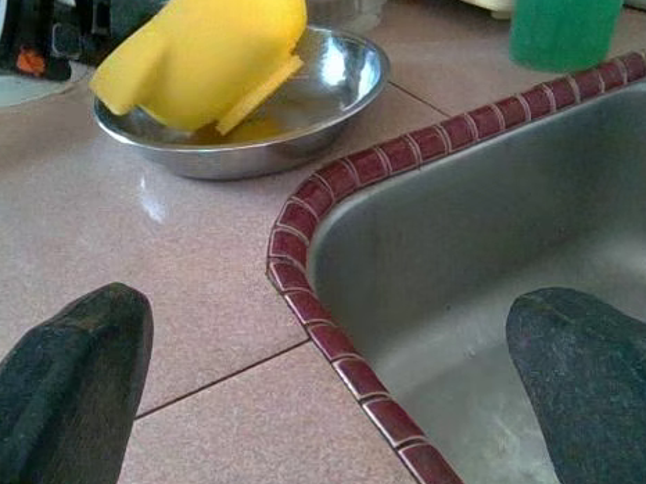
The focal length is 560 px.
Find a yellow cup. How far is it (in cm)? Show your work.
Pixel: (214, 53)
Edge pixels: (168, 2), (260, 103)
Span in the image = √((260 − 168)² + (103 − 2)²) = 137 px
Actual span ≈ 6.2 cm
Distance from the camera = focal length × actual span / span in the image = 560 × 6.2 / 137 = 25.3 cm
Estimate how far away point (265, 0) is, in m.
0.260
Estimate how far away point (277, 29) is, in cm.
26.3
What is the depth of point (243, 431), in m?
0.178
